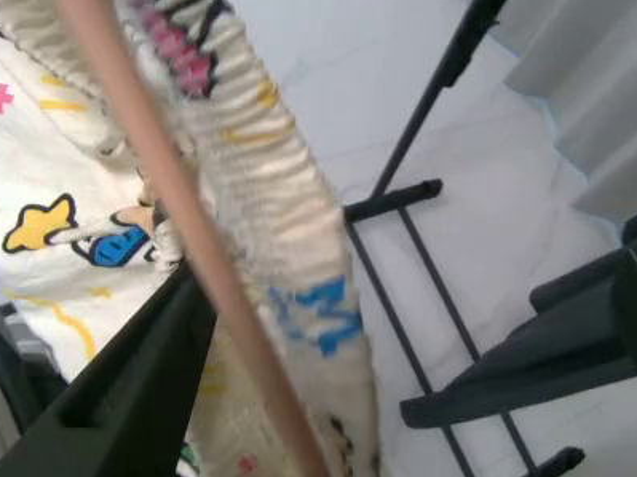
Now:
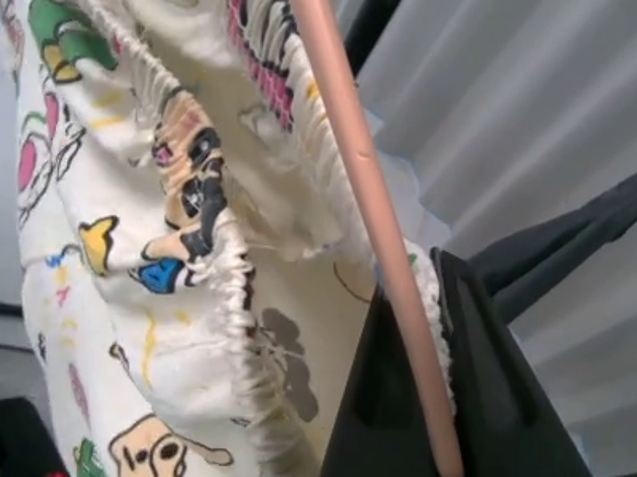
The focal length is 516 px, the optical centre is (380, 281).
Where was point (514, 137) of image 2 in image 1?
out of view
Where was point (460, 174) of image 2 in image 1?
[607, 116]
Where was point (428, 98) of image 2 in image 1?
[574, 27]
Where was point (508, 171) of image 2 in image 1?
out of view
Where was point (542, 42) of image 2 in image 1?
out of view
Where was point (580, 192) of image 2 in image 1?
out of view
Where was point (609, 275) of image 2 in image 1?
out of view
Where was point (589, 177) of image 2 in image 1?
out of view
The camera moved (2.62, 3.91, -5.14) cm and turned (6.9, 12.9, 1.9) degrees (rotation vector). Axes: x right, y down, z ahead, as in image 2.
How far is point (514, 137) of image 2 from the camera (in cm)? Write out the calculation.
Match in image 1: out of view, so can't triangulate
Depth ~ 135.3 cm
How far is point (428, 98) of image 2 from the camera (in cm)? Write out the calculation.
Match in image 1: (574, 27)
Lens distortion: small
With the camera's turn undone = (574, 27) rotated by (-6.9, -12.9, -1.9) degrees = (437, 107)
Disparity in x = 437 - 428 = 9 px, too small to triangulate
Depth ~ 150.9 cm
